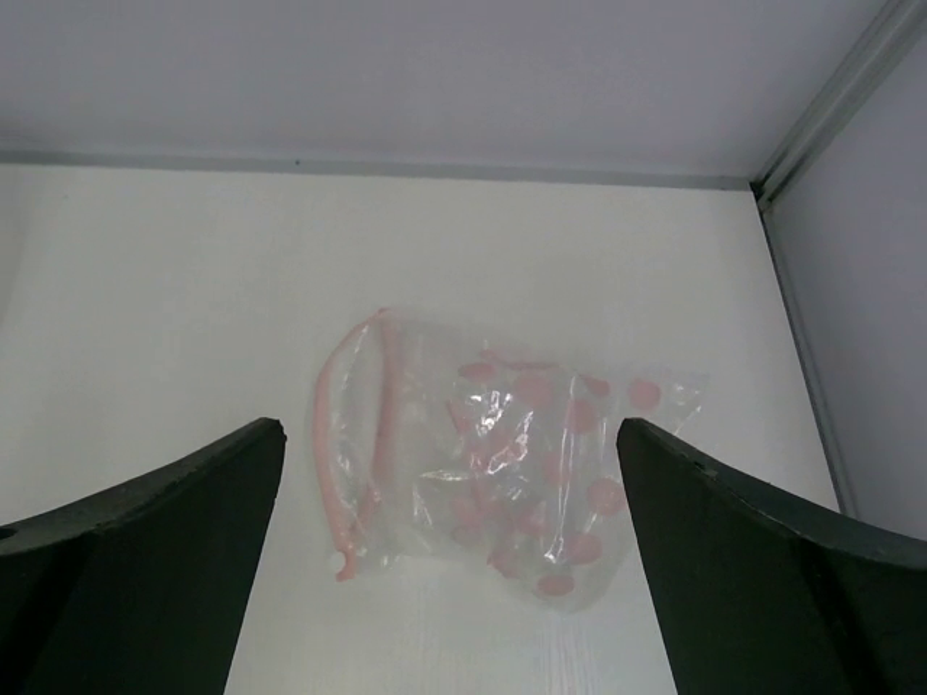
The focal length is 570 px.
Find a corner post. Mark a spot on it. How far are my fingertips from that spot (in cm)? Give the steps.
Where the fingertips would meet: at (449, 429), depth ≈ 14.9 cm
Corner post: at (840, 87), depth ≈ 55.2 cm
Forward = object depth - fingertip depth = 55.2 - 14.9 = 40.3 cm
Right of the fingertips ≈ 37.5 cm
Down from the fingertips ≈ -28.1 cm
Straight-line distance = √(forward² + right² + down²) = √(40.3² + 37.5² + (-28.1)²) = 61.8 cm
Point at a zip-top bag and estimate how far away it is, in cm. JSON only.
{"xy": [500, 456], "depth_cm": 51.1}
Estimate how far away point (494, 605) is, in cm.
45.8
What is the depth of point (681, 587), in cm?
10.7
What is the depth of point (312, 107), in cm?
58.3
